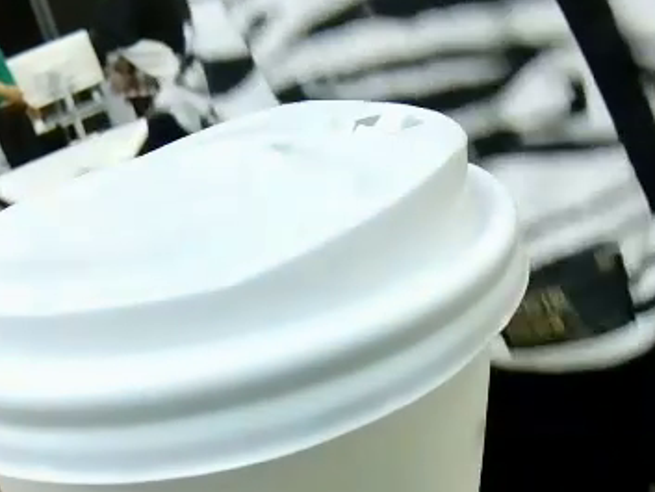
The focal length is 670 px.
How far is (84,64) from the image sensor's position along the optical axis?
4.45m

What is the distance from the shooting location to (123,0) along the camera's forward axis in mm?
2668

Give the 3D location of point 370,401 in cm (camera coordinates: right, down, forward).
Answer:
(0.4, 1.4, 6.2)

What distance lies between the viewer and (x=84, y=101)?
4685 millimetres

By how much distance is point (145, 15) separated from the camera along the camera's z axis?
2702mm

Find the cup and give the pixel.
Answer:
(221, 390)

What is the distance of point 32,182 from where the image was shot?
157.2 cm

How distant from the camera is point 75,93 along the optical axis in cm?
449.9

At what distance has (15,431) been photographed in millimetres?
60

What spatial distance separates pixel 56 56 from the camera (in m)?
4.32
